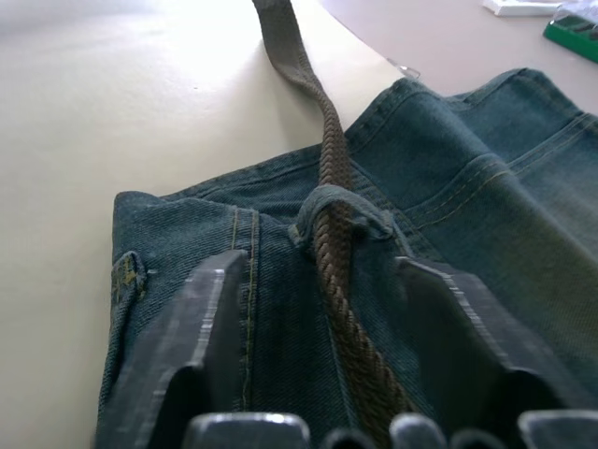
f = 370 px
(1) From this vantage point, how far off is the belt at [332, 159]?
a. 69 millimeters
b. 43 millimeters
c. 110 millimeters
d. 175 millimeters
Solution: d
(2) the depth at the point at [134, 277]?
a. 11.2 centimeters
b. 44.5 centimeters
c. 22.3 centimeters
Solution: a
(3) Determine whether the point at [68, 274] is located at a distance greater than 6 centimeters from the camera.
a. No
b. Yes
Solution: b
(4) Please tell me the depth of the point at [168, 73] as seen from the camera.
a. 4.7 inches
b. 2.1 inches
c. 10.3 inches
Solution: c
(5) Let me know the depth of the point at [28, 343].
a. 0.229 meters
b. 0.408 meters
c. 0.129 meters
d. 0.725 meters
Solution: c
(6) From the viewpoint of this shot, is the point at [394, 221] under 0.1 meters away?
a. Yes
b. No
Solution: b
